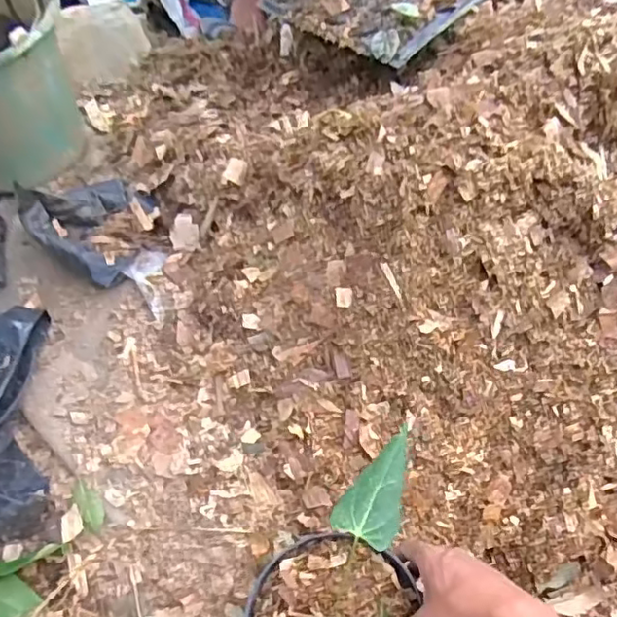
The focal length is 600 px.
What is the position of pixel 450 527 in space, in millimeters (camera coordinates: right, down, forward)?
(159, 247, 631)

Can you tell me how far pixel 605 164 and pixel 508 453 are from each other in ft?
1.25

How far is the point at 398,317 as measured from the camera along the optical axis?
2.336 ft

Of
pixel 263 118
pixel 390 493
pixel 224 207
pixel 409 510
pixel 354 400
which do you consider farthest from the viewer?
pixel 263 118

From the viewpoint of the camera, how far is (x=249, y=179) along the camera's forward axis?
2.927ft

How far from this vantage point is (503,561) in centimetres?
58.3

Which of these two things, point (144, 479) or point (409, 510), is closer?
point (409, 510)

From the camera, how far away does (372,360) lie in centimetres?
72.7

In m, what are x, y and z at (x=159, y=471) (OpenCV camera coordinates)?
(-0.173, 0.197, 0.720)

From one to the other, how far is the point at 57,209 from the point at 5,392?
10.22 inches

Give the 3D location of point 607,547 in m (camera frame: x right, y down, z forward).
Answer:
(0.307, 0.243, 0.548)

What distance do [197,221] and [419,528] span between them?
1.711ft

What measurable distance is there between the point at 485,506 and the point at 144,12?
3.962ft

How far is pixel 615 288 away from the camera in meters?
0.70

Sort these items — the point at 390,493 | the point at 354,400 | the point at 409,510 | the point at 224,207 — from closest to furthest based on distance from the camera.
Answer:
1. the point at 390,493
2. the point at 409,510
3. the point at 354,400
4. the point at 224,207

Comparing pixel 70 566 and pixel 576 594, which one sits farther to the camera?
pixel 70 566

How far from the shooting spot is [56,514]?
732mm

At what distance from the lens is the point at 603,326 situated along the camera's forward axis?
699 millimetres

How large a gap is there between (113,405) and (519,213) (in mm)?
549

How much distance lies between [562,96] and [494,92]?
3.30 inches

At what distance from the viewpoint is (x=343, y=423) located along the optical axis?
71.0cm

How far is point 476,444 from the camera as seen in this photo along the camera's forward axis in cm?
69.3

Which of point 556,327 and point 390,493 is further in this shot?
point 556,327
